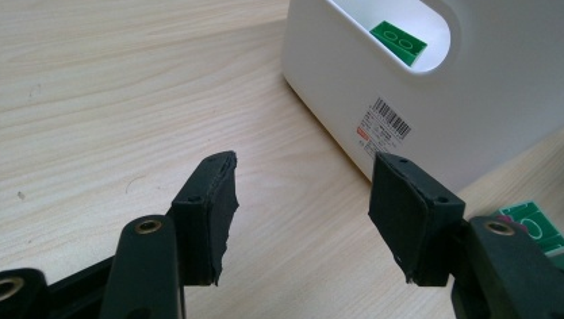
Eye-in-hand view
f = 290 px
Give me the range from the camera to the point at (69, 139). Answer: 0.178 m, roughly.
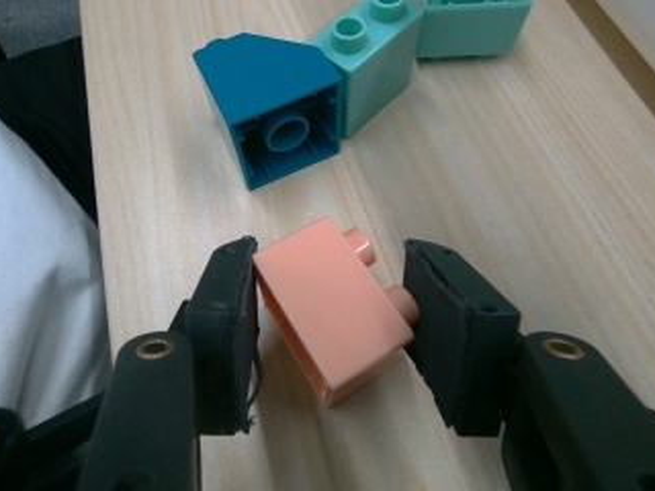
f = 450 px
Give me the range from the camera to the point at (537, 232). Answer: 0.130 m, roughly.
